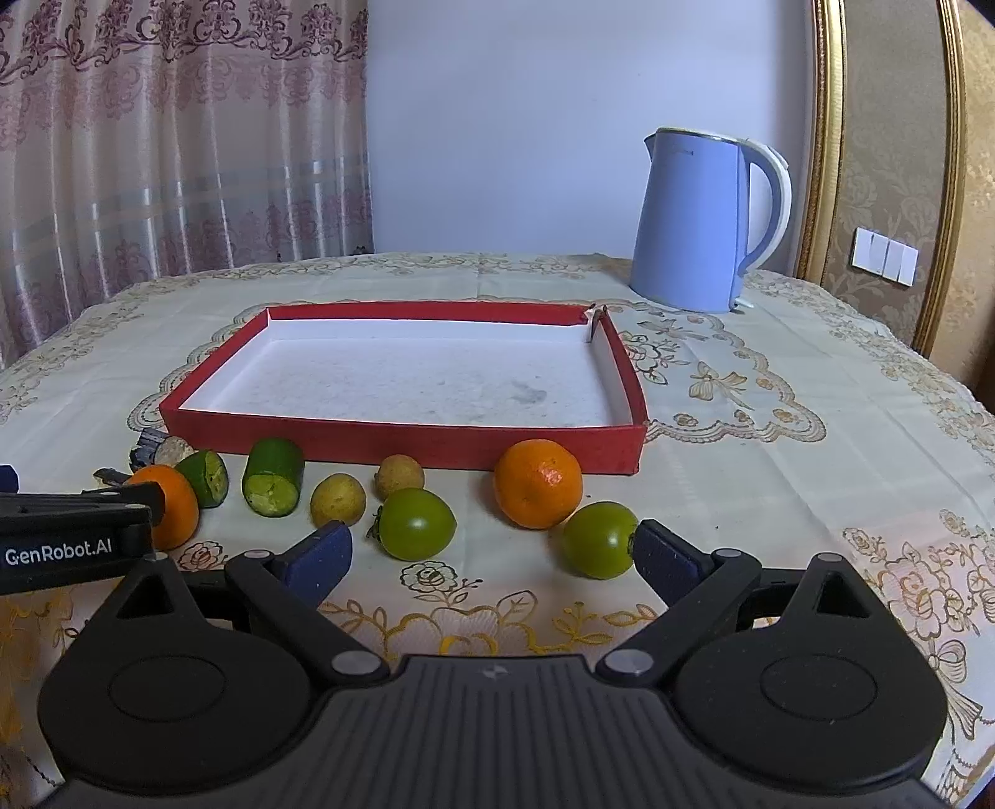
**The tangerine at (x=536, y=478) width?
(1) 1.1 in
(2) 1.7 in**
(2)

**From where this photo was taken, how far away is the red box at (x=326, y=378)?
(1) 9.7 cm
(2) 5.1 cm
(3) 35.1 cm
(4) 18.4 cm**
(3)

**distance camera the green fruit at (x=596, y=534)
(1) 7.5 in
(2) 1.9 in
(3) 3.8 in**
(1)

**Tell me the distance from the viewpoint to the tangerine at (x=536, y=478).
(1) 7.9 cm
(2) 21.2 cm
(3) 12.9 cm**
(2)

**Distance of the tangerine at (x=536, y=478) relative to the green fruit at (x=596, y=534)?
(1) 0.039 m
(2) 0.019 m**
(1)

